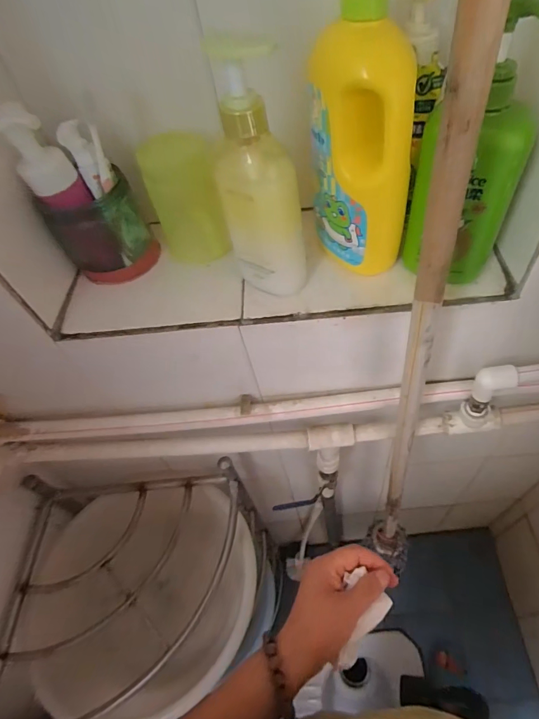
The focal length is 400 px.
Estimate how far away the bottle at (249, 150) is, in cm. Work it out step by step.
Endpoints: (235, 35), (271, 294)
Actual size ≈ 24.1 cm
Size in the image = √((271 − 235)² + (294 − 35)²) = 261 px
Distance = focal length × actual size / size in the image = 400 × 24.1 / 261 = 36.9 cm
